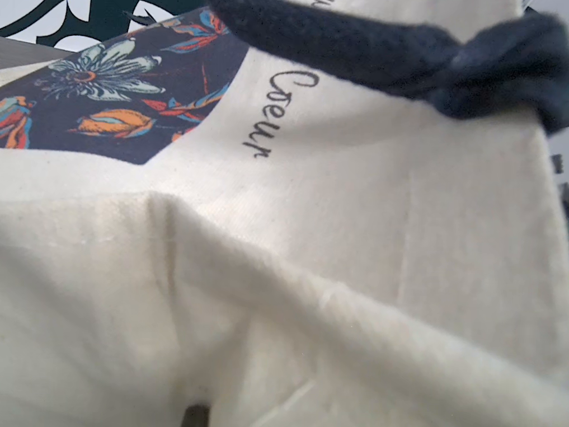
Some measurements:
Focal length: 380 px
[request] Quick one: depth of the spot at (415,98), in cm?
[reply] approx. 7.9cm
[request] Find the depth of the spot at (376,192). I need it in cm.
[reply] approx. 8.4cm
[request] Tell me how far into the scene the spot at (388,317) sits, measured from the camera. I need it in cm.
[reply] approx. 6.0cm
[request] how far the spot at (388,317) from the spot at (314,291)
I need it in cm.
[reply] approx. 1.2cm
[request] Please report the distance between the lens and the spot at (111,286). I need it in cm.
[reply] approx. 8.5cm
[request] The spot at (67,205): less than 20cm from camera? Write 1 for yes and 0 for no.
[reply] 1
